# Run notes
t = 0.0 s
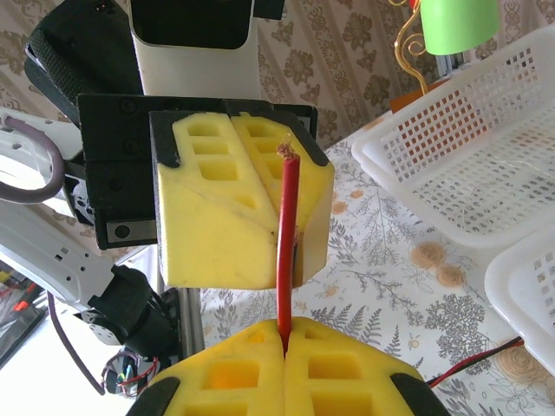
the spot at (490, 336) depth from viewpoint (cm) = 32.1
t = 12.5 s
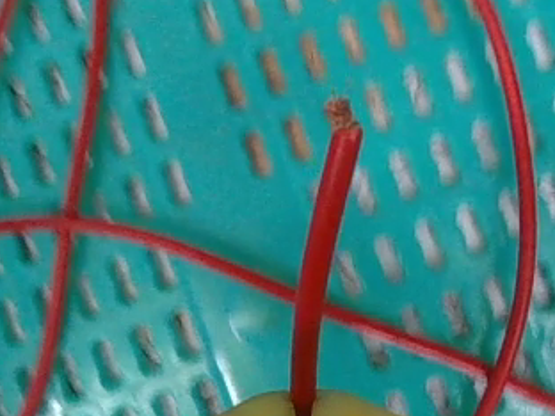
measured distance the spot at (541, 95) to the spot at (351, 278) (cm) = 5.4
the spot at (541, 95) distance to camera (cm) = 14.0
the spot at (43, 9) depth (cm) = 15.1
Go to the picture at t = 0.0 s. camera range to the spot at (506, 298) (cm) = 24.1
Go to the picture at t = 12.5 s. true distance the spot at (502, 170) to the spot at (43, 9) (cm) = 10.4
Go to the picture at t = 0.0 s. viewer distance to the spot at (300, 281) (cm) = 8.2
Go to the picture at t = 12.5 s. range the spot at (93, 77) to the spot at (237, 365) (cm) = 6.8
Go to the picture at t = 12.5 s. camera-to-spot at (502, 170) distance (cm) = 14.1
